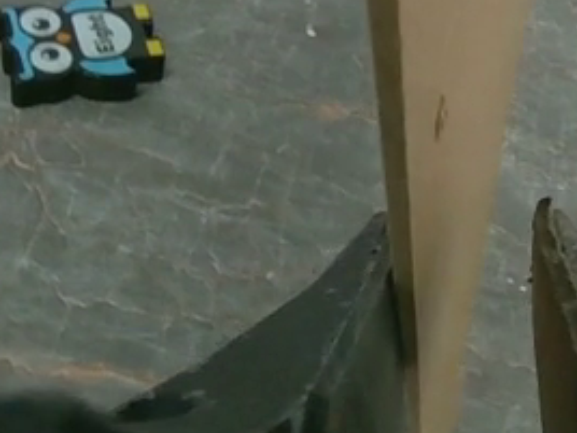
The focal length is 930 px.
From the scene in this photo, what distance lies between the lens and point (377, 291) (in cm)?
10.9

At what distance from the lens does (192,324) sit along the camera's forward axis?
1.336 feet

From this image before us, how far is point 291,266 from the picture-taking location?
43.0cm

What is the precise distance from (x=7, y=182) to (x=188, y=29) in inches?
4.98

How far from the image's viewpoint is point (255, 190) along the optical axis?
0.449m

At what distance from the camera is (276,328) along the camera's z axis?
9.6 cm

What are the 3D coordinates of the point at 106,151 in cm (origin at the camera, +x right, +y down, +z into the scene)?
(-8.0, -3.0, 44.8)

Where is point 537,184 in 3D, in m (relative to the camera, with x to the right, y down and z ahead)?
(0.133, -0.017, 0.485)

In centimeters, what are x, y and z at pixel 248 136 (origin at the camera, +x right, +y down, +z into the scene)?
(-1.7, -4.0, 46.7)

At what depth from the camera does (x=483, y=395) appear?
0.410 metres

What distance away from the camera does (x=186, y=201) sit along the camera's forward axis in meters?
0.440

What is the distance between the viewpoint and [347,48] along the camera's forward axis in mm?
513

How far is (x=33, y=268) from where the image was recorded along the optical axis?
0.410 meters
